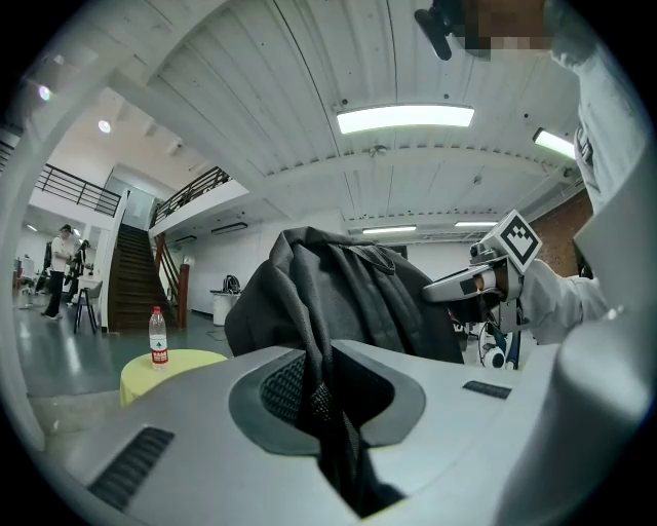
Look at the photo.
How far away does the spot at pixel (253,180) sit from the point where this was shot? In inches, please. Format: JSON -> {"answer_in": 77}
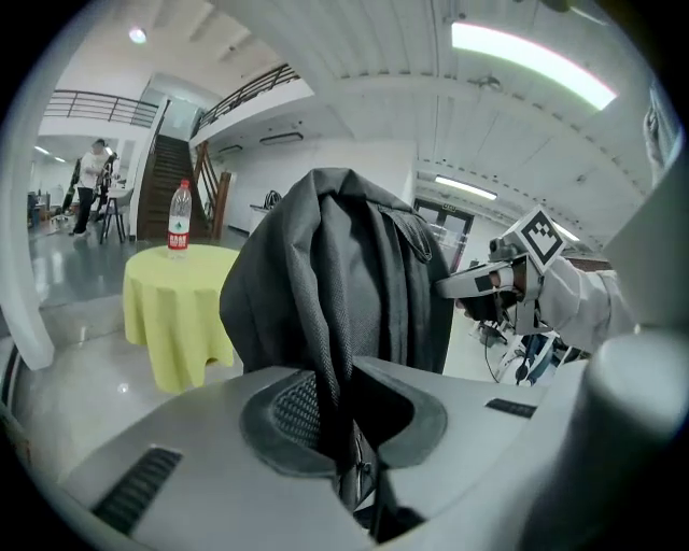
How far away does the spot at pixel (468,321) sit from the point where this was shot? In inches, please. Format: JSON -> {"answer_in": 116}
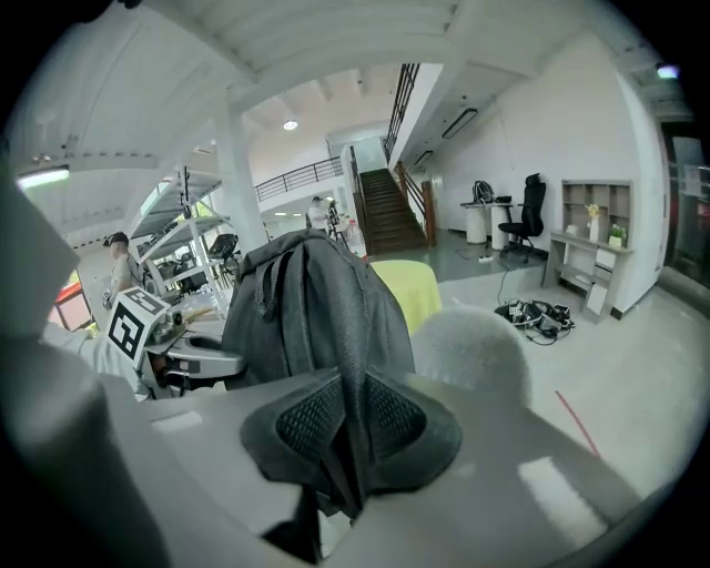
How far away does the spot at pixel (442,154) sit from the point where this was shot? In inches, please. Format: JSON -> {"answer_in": 149}
